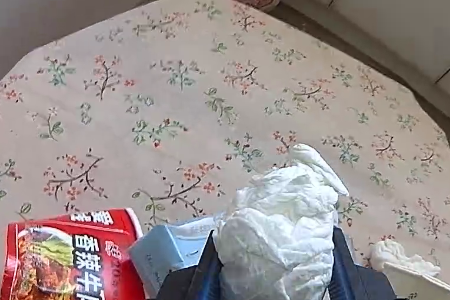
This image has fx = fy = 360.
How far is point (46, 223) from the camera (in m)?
0.17
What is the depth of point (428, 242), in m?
0.40
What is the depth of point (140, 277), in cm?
18.1
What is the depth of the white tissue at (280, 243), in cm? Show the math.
Actual span ≈ 3.4 cm
Edges: (216, 231), (332, 254)
Span in the image = √((332 - 216)² + (254 - 231)²) = 118 px
Distance from the camera = focal length × actual span / span in the image = 360 × 3.4 / 118 = 10.4 cm
